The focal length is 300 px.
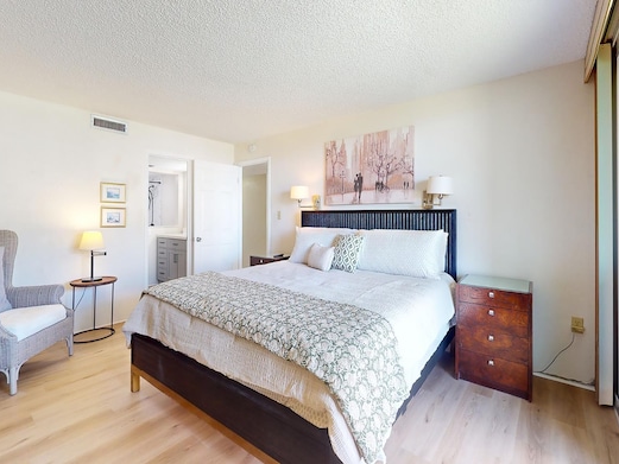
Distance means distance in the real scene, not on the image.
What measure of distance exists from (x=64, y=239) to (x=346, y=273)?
9.83ft

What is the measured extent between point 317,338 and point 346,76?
216cm

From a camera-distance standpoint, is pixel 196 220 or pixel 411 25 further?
pixel 196 220

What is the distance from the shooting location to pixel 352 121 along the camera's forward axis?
343 centimetres

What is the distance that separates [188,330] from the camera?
5.44 feet

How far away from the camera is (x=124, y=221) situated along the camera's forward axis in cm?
357

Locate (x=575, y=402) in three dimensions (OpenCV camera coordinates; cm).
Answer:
(179, 115, 206)

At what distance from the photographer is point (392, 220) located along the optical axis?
3067 mm

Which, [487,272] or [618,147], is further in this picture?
[487,272]

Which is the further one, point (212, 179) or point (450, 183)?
point (212, 179)

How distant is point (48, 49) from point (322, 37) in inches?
74.3

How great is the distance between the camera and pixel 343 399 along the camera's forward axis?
1.07m

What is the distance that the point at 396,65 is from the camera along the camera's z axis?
7.61 feet

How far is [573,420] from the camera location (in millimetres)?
1862

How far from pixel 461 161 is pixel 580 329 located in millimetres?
1567

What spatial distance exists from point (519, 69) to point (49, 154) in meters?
4.38

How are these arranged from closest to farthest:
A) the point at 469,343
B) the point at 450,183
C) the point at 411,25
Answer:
1. the point at 411,25
2. the point at 469,343
3. the point at 450,183

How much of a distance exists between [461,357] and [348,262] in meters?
1.13

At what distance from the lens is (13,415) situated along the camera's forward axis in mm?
1811

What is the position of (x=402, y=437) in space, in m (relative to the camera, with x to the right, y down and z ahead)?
(0.52, 1.16, 1.70)

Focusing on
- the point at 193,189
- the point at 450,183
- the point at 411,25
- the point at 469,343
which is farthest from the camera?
the point at 193,189

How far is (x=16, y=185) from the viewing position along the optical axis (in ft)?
9.22

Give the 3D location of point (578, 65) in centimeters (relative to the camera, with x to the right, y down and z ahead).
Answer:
(198, -123, 226)
